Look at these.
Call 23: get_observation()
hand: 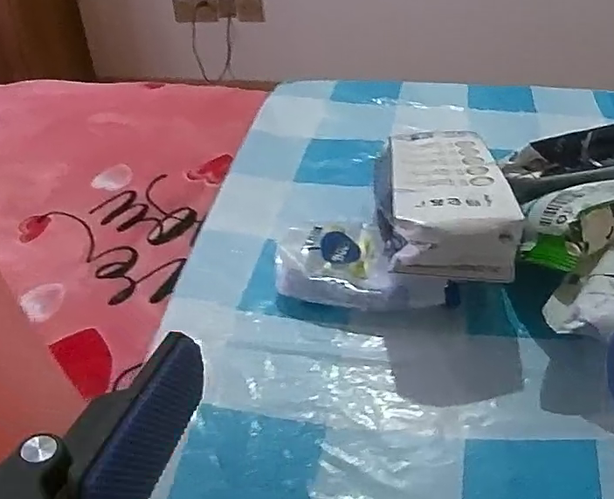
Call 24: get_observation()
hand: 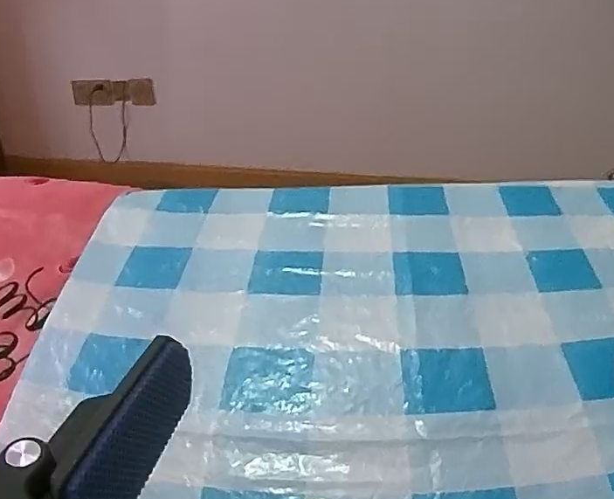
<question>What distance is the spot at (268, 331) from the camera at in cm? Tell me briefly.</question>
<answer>Roughly 38.0 centimetres from the viewpoint.</answer>
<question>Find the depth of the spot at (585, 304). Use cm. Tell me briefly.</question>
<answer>Roughly 37.4 centimetres from the viewpoint.</answer>
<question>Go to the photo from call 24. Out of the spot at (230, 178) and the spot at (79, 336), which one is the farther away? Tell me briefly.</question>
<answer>the spot at (230, 178)</answer>
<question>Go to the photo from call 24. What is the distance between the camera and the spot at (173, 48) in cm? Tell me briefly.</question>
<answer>I'd say 156.1 centimetres.</answer>
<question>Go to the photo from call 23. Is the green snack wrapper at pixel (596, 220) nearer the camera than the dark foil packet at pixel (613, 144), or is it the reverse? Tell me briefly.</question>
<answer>Closer: the green snack wrapper</answer>
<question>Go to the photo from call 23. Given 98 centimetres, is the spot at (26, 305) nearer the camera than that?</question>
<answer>Yep.</answer>
